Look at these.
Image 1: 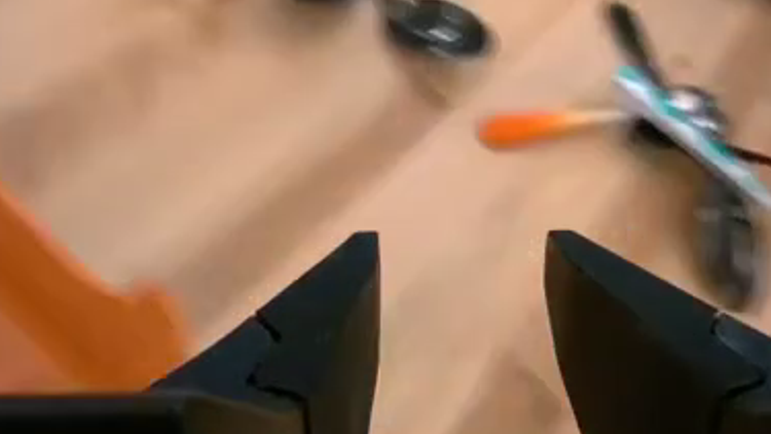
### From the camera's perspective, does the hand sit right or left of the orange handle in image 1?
left

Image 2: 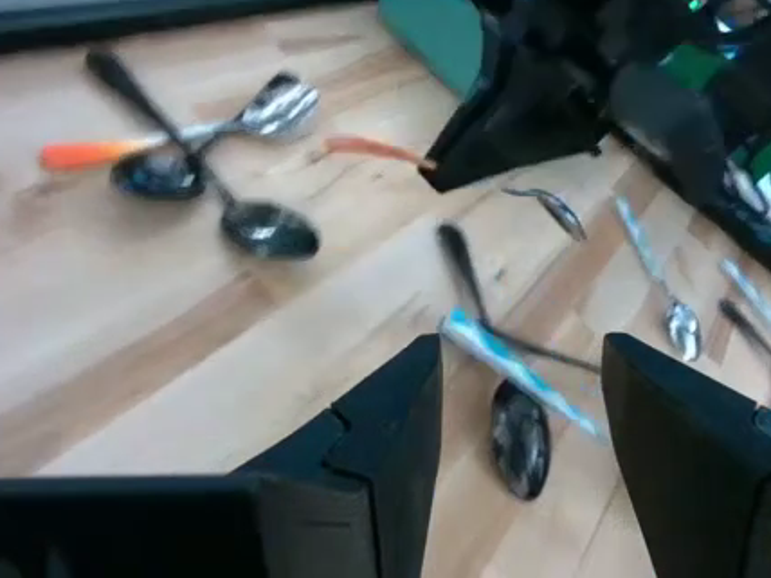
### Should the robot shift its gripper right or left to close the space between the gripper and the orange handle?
left

